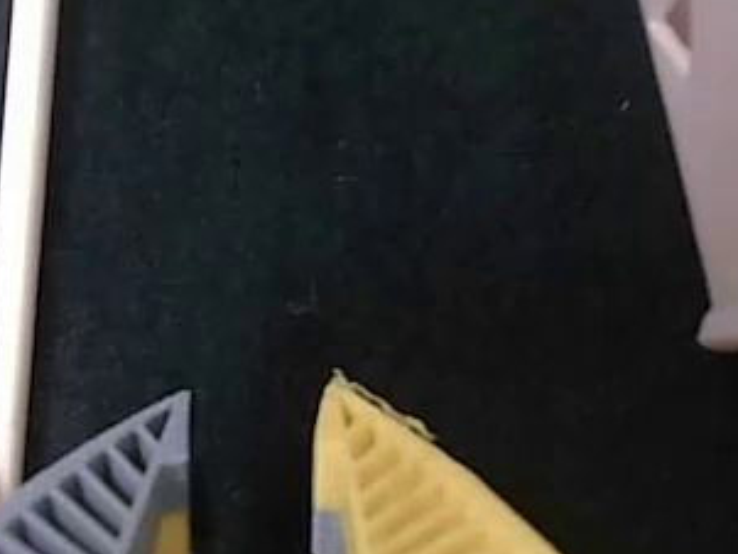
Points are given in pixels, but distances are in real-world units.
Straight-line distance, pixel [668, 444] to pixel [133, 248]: 68 millimetres.
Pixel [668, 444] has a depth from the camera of 135 millimetres.
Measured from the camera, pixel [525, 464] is 135 millimetres away.
